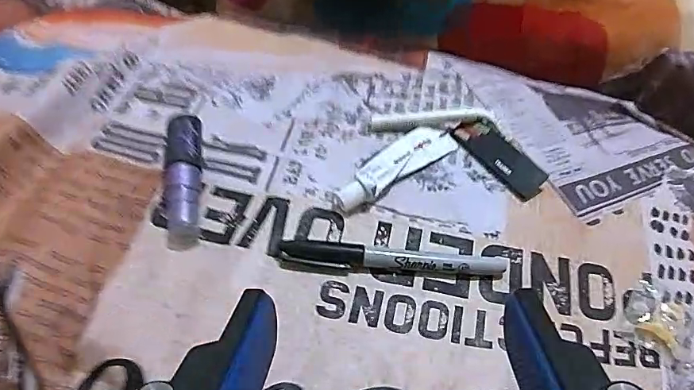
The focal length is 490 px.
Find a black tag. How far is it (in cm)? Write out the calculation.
Pixel: (510, 166)
Edge pixels: (465, 124), (539, 193)
Apparent size = √((539 - 465)² + (193 - 124)²) = 101 px
Actual size ≈ 7.3 cm
Depth = focal length · actual size / apparent size = 490 · 7.3 / 101 = 35.4 cm
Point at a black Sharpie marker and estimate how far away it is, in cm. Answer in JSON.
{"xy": [391, 259], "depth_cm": 27.0}
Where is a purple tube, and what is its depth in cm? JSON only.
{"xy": [184, 182], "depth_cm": 27.3}
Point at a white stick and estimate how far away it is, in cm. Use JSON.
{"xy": [430, 120], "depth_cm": 34.3}
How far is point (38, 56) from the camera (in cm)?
33.6
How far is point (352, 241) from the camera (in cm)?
28.2
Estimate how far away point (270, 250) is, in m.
0.271
